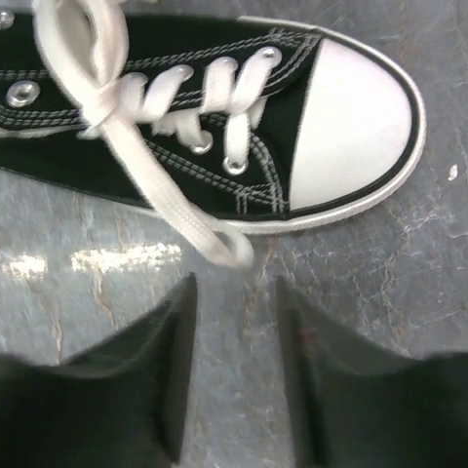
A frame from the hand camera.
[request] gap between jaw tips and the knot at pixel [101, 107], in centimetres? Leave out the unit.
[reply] 7.9
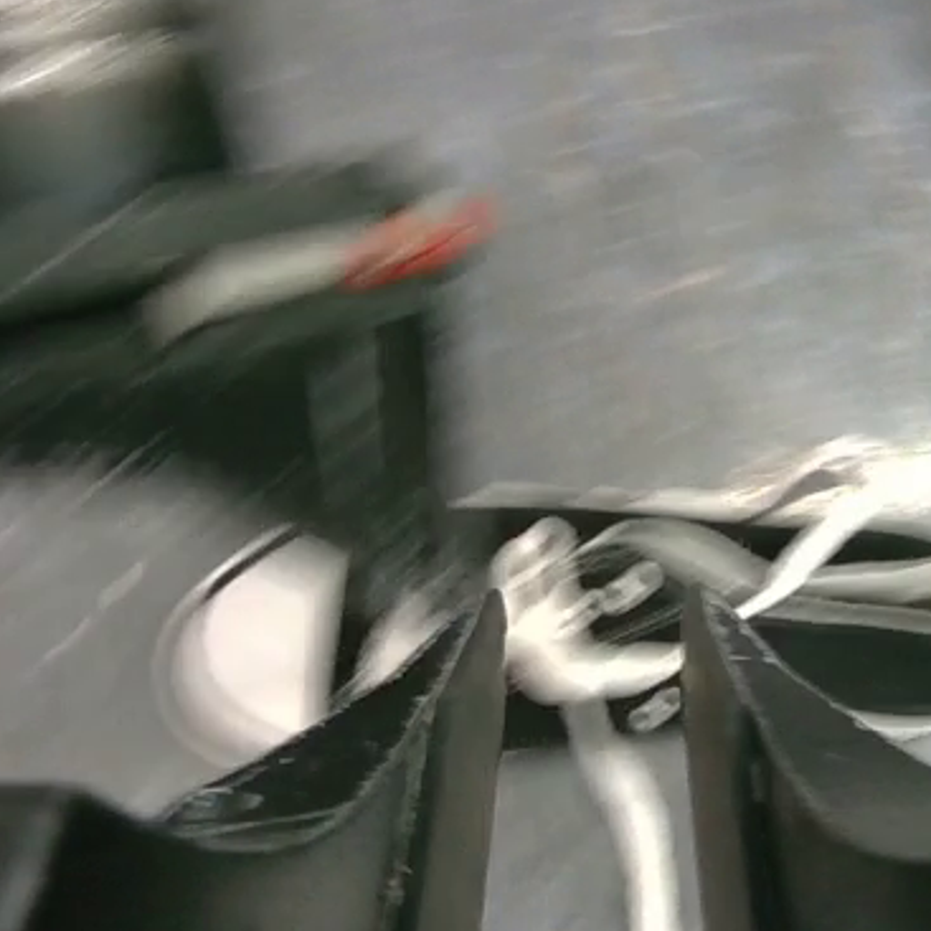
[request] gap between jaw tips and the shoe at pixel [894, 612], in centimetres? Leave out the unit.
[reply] 14.1
